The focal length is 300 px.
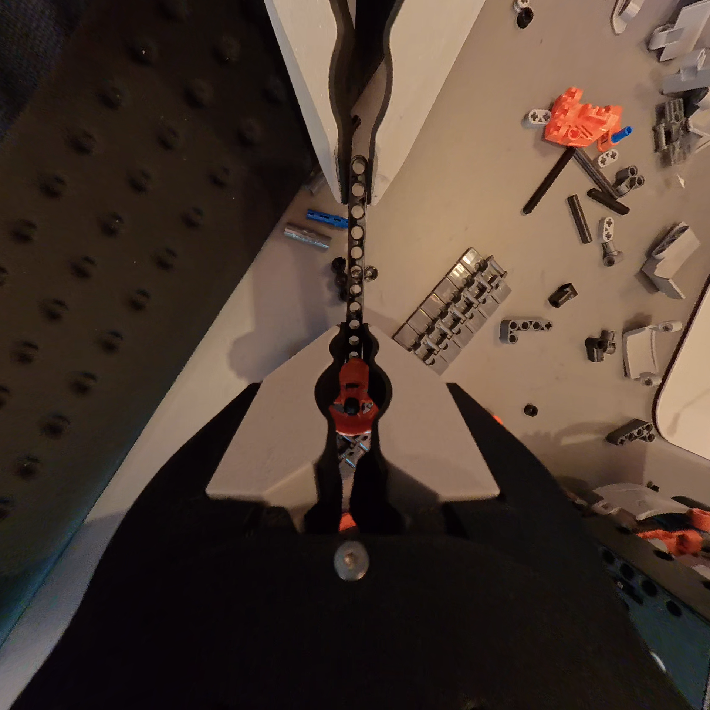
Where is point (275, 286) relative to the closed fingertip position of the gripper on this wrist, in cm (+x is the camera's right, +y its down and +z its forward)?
(-4.3, -2.2, 0.7)

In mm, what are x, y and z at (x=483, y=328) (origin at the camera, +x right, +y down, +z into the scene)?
(80, -17, 186)

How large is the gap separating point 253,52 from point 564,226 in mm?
192

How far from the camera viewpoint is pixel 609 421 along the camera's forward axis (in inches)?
8.43

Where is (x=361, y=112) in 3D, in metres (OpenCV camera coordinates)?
(0.004, -0.128, 0.157)

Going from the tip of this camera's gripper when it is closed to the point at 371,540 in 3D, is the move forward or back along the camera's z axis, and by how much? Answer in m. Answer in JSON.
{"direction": "back", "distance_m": 0.100}

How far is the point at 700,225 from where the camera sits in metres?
0.208

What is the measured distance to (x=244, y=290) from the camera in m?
0.157

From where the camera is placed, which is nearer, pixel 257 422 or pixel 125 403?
pixel 257 422

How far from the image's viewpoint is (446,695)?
0.122 feet

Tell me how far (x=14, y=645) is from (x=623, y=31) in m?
0.484

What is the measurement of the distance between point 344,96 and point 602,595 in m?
0.150

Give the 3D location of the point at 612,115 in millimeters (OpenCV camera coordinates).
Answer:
(151, -140, 175)

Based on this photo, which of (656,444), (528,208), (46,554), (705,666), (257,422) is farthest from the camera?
(656,444)

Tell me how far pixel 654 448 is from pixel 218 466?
305 mm

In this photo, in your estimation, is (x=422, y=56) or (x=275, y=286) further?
(x=275, y=286)

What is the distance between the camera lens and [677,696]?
4.0 centimetres

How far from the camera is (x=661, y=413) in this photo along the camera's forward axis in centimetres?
21.8

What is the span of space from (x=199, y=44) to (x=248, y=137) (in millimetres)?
38

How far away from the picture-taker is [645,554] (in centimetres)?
13.2

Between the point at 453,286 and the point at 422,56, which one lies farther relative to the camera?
the point at 453,286

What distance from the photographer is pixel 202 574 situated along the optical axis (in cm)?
4.7

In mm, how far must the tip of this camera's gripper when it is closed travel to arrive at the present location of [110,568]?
121

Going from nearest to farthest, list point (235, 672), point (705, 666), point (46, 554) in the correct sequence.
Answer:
1. point (235, 672)
2. point (705, 666)
3. point (46, 554)

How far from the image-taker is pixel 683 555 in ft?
0.517

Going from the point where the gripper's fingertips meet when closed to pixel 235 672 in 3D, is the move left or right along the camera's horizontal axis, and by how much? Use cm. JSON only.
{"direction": "left", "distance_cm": 1.6}
